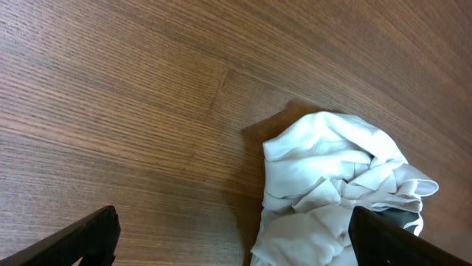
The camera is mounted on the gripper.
How much further along its pointing direction must the tool tip go to reach the level of the white cloth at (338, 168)?
(1) 0.116 m
(2) 0.211 m
(1) 0.116 m
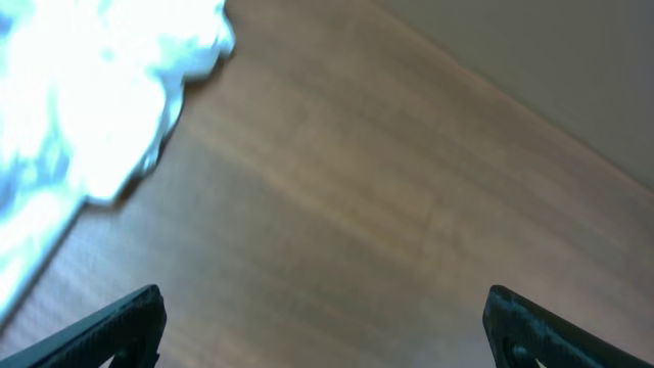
How much further along its pointing direction must the tool tip go to reach the level of the white cloth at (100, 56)?
(1) 0.278 m
(2) 0.191 m
(3) 0.131 m
(4) 0.406 m
(2) 0.191 m
